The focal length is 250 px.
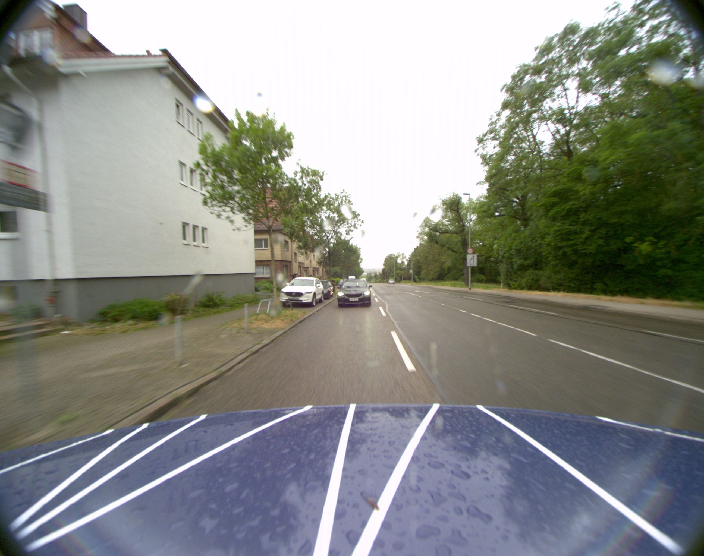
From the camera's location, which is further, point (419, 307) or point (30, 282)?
point (419, 307)

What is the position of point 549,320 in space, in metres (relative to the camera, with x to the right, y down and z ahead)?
(7.10, 1.44, 8.95)

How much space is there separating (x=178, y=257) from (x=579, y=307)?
62.5 feet

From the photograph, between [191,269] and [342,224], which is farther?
[342,224]

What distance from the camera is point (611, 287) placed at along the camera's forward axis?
1694 centimetres

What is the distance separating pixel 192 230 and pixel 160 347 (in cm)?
786

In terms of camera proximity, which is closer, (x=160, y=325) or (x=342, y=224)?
(x=160, y=325)

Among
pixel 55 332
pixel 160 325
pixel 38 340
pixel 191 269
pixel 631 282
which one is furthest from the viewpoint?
pixel 631 282

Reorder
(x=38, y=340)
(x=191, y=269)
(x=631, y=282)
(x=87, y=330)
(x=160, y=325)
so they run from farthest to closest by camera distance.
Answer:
(x=631, y=282)
(x=191, y=269)
(x=160, y=325)
(x=87, y=330)
(x=38, y=340)

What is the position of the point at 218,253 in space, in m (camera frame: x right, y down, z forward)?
(-7.56, -1.55, 13.87)

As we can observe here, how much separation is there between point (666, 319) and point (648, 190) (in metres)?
13.2

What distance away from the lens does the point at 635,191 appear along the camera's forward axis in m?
13.9

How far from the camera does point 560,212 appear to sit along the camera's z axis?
15788 millimetres

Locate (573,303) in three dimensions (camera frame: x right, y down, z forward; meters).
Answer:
(12.04, 1.26, 13.54)

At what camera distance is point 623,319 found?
949 cm

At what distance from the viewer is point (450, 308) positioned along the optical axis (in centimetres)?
1238

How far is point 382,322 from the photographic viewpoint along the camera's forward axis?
9.21 m

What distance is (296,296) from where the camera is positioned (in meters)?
13.1

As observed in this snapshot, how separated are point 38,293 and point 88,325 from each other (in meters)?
1.47

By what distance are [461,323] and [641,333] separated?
4595mm

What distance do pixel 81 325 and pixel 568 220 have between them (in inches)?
946

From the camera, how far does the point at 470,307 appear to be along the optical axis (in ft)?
40.9

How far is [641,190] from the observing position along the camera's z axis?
653 inches
